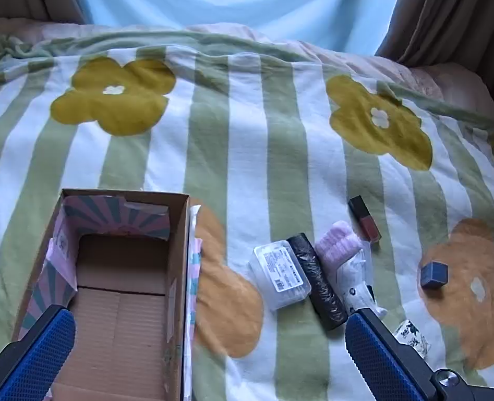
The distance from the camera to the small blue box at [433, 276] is 460 millimetres.
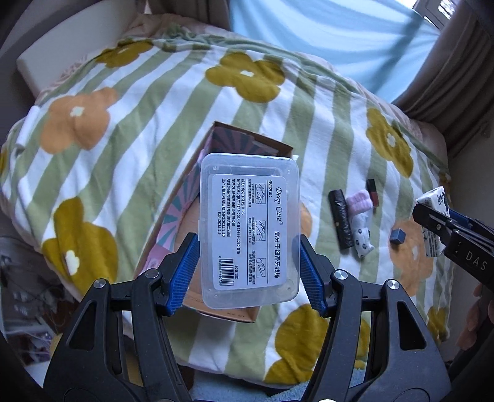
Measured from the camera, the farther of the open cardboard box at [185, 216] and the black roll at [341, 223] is the black roll.
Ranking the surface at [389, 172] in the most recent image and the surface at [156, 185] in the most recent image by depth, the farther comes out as the surface at [389, 172] in the most recent image.
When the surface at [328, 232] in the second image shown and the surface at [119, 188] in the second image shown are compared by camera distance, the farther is the surface at [328, 232] in the second image shown.
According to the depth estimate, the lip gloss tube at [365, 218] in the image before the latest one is 510 millimetres from the camera.
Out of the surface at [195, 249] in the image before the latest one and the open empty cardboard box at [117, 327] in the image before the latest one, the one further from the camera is the surface at [195, 249] in the image before the latest one.
